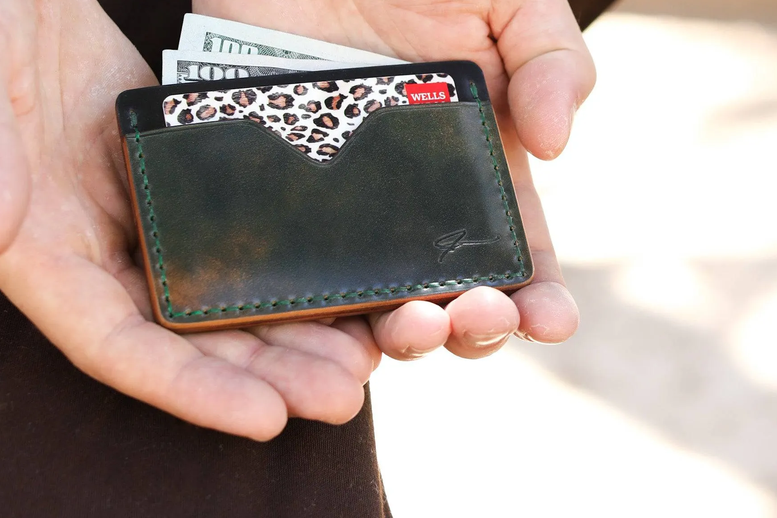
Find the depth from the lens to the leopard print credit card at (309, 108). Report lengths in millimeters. Depth: 413 millimeters.
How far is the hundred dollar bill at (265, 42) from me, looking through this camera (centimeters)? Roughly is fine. I'd estimate 45 centimeters.
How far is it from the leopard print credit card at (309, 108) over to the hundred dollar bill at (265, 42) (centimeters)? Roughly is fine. Approximately 5 centimeters.
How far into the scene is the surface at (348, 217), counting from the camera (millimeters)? Somewhere near 390 millimeters.
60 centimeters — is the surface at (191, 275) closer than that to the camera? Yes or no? yes
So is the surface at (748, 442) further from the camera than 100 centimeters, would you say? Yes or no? no
